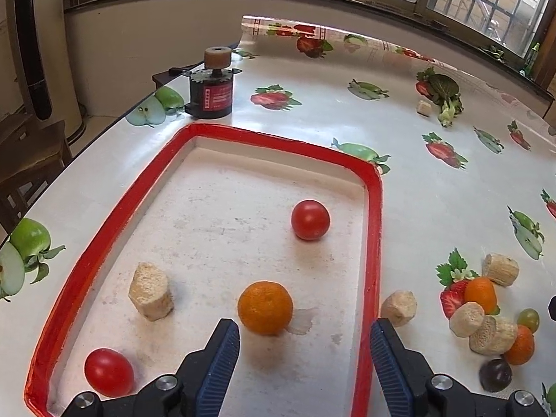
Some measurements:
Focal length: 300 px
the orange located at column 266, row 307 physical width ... 3 centimeters
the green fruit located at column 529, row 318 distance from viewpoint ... 22 centimeters
